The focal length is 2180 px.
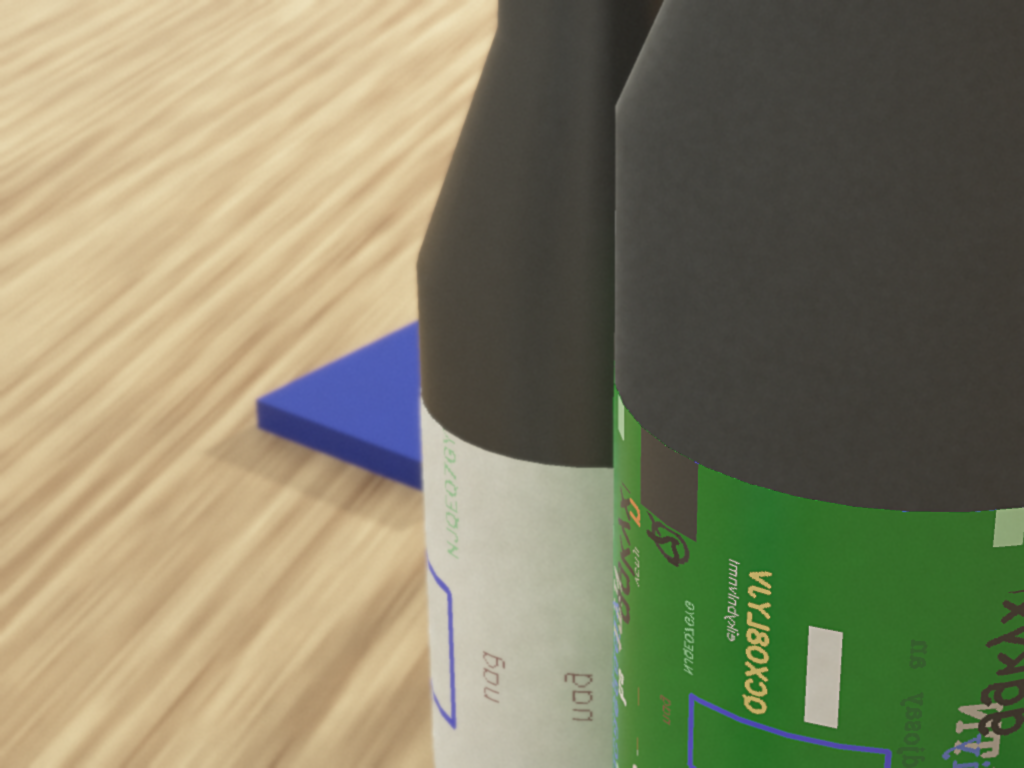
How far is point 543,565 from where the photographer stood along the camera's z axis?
350 mm

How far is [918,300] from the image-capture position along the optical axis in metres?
0.243

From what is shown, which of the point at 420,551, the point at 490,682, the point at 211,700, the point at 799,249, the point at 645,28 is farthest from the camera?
the point at 420,551

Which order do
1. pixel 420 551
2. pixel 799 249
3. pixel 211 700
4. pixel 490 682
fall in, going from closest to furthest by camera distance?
pixel 799 249 < pixel 490 682 < pixel 211 700 < pixel 420 551

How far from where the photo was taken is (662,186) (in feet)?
0.846

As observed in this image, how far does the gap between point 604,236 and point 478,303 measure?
0.075 feet

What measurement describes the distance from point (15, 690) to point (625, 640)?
23.9cm

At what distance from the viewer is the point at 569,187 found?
329 millimetres

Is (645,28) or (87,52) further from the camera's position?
(87,52)

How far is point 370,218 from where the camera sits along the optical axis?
0.755 m

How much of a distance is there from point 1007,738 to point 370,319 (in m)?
0.426

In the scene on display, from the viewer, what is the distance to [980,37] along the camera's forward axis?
0.238 metres

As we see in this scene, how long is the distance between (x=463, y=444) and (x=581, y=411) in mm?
23

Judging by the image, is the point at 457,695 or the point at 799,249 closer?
the point at 799,249

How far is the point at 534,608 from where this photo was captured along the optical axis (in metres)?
0.354

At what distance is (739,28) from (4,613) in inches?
12.84

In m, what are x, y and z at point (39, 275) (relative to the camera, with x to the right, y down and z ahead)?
(-0.155, -0.036, 0.714)

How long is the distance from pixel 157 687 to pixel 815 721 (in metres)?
0.254

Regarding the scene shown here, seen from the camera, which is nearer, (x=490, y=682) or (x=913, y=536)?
(x=913, y=536)

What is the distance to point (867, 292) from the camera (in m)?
0.244

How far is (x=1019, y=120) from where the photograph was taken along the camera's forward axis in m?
0.239

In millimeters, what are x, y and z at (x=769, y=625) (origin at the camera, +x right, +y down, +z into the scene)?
(32, 30, 268)

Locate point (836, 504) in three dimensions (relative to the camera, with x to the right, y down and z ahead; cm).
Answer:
(3.8, 1.4, 25.7)
